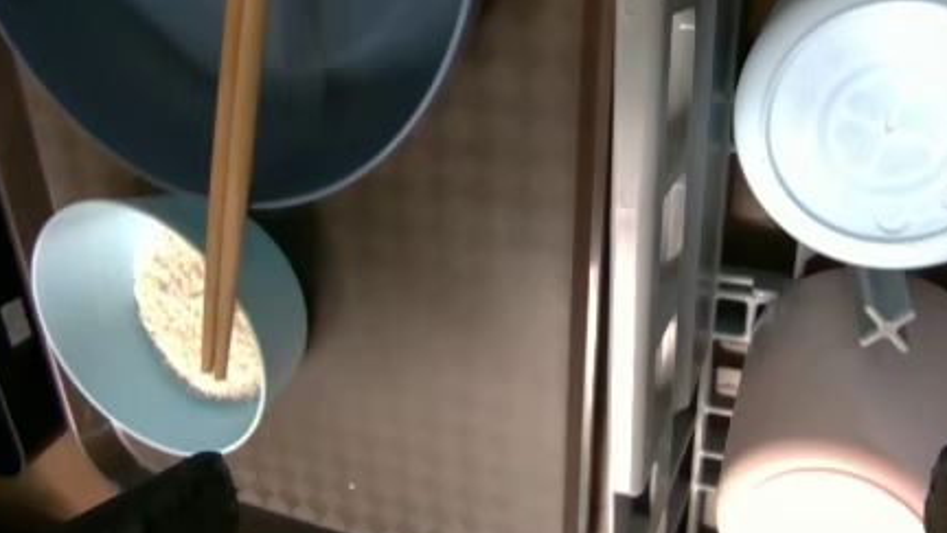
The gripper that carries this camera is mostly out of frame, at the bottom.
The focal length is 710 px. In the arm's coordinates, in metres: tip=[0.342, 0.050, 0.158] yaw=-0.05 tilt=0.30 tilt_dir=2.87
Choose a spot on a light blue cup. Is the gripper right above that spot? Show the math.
Light blue cup: at (86, 259)
Spot straight below the gripper: (660, 297)
Gap right in the image ≈ -0.264 m
Gap up in the image ≈ -0.049 m (measured in the arm's xy plane; from this camera angle, the point appears above the landing spot)
Image right, in the arm's axes = (cos(yaw), sin(yaw)) = (cos(-0.05), sin(-0.05)) = (0.999, -0.050)
Image up, in the arm's axes = (-sin(yaw), cos(yaw)) = (0.050, 0.999)
Move = gap right * image right + gap up * image up = -0.264 * (0.999, -0.050) + (-0.049) * (0.050, 0.999) = (-0.266, -0.036) m
Goal = tip + move = (0.342, 0.050) + (-0.266, -0.036) = (0.076, 0.014) m
Length of the move = sqrt((-0.266)^2 + (-0.036)^2) = 0.268 m
Lined up (within 0.02 m)? 0.268 >= 0.02, so no
